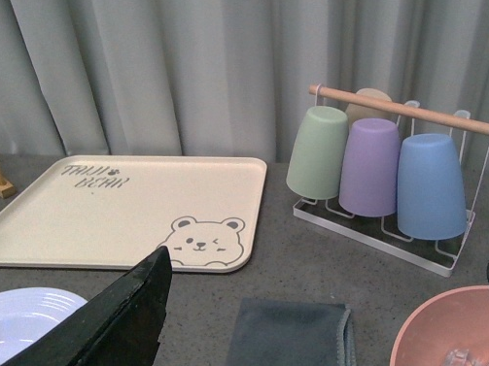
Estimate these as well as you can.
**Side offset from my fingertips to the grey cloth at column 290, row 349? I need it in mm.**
left: 9 millimetres

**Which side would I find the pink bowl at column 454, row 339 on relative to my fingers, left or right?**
right

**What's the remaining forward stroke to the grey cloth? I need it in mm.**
163 millimetres

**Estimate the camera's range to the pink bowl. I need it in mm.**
334 millimetres

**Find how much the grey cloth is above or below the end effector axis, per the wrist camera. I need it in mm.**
down: 271 millimetres

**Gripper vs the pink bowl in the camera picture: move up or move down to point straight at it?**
down

